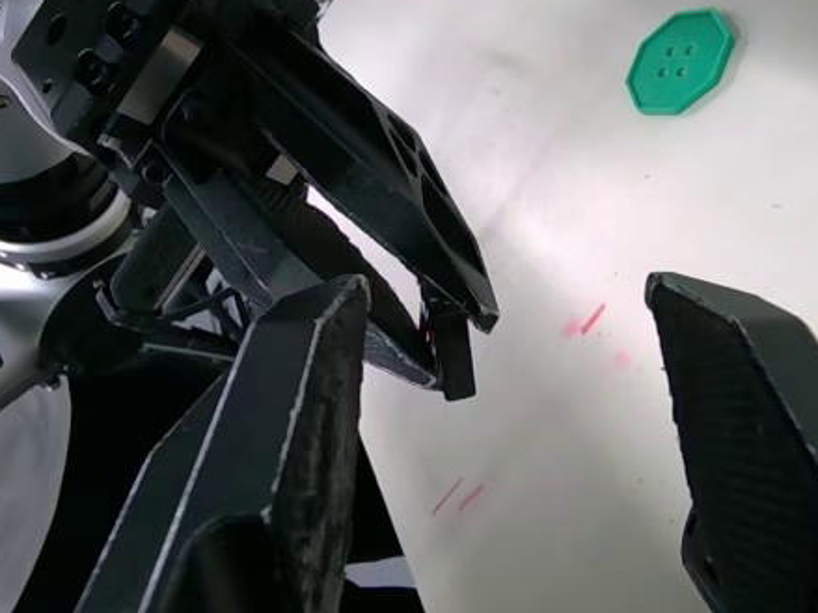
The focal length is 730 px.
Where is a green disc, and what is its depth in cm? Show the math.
Location: (682, 60)
Opposite edges: (634, 98), (726, 25)
Size in pixels = sqrt((726 - 634)^2 + (98 - 25)^2) = 117 px
True size: about 4.4 cm
Depth = focal length * true size / size in pixels = 730 * 4.4 / 117 = 27.5 cm
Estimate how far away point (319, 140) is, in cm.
11.7
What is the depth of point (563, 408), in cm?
27.2
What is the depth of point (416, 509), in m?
0.318
